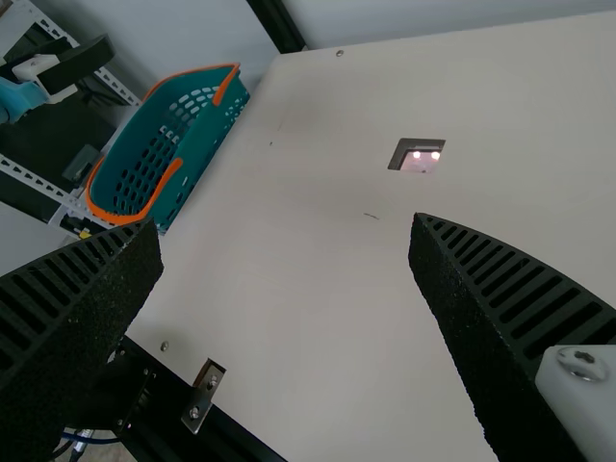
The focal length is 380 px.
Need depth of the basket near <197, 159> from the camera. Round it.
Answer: 69 centimeters
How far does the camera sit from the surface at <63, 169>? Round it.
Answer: 112 centimeters
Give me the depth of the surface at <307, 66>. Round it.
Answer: 70 centimeters
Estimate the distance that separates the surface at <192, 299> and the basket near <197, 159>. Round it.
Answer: 27 centimeters
